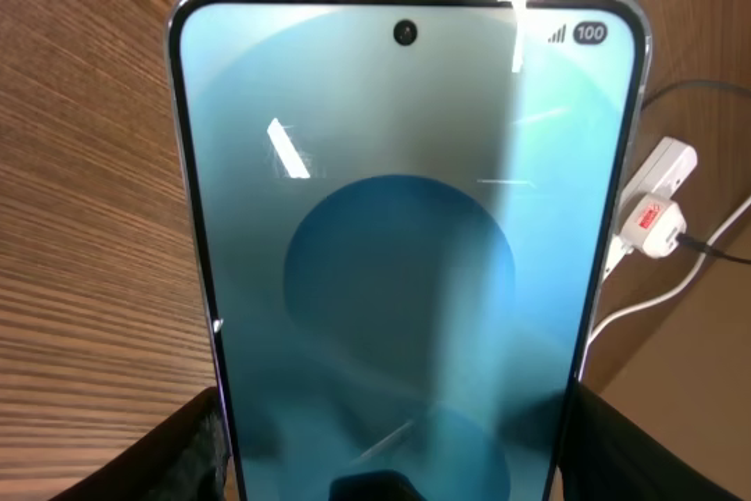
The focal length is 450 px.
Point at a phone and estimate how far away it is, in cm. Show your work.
Pixel: (404, 130)
Opposite edges: (198, 250), (604, 250)
Span in pixels = 604 - 198 = 406 px
Physical span ~ 7.0 cm
Depth = focal length * physical span / span in pixels = 450 * 7.0 / 406 = 7.8 cm
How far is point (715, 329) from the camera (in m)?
0.702
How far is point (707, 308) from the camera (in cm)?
71.7
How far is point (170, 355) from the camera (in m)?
0.247
